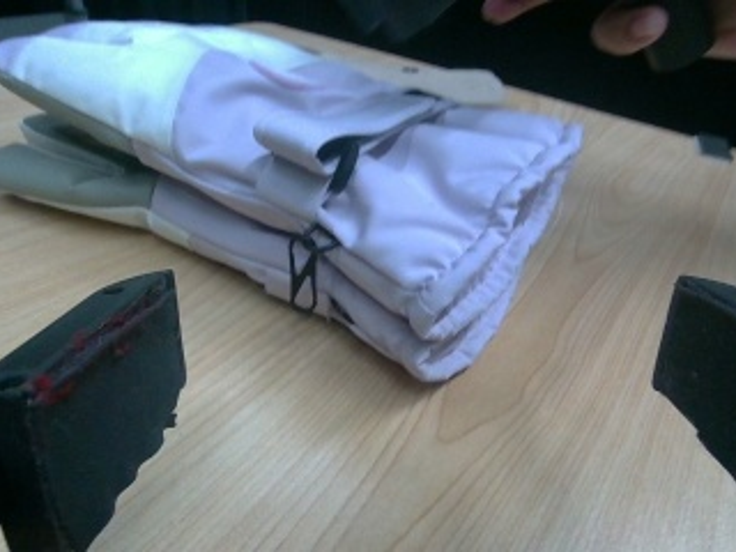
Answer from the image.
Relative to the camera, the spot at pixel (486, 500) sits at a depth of 0.14 m.
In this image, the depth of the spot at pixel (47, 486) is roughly 0.06 m.
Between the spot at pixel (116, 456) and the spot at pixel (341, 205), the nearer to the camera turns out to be the spot at pixel (116, 456).
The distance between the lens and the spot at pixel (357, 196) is 0.15 m.
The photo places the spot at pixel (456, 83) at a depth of 0.43 m.
